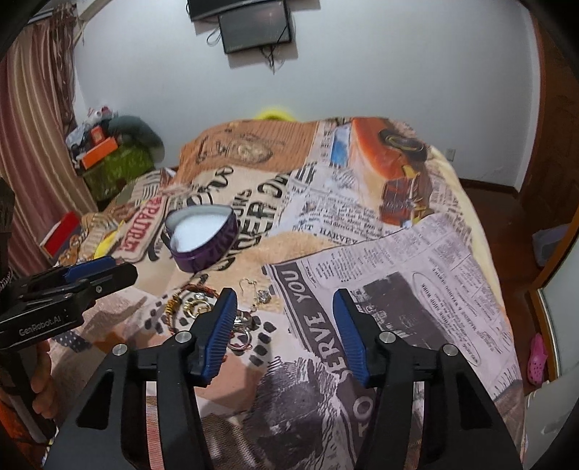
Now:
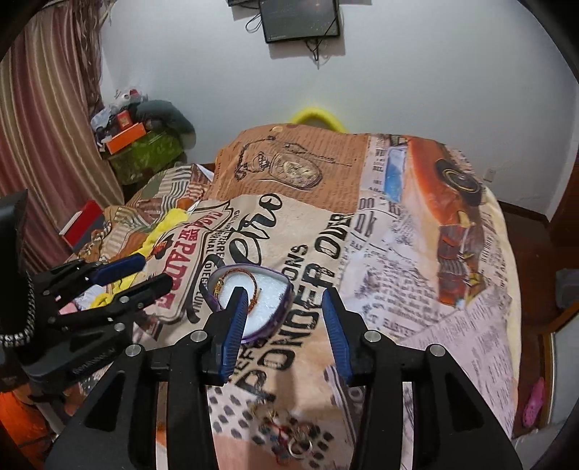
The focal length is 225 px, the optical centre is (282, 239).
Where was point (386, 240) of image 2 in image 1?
[326, 185]
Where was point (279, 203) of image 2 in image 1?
[231, 170]
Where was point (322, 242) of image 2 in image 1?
[264, 187]
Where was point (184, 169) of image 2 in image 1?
[153, 174]
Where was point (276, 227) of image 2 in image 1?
[228, 186]
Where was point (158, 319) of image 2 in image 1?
[123, 261]
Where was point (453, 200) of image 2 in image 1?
[398, 158]
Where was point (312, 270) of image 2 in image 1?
[255, 206]
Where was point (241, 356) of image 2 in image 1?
[192, 277]
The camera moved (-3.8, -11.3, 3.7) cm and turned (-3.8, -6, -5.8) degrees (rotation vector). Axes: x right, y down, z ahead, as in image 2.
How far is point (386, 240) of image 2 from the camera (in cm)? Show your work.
Same point in image 1: (326, 185)
Lens distortion: too large to triangulate
Depth by eye: about 33.8 cm
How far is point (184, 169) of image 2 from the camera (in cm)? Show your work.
Same point in image 1: (153, 174)
Lens distortion: too large to triangulate
Depth by eye: about 93.8 cm
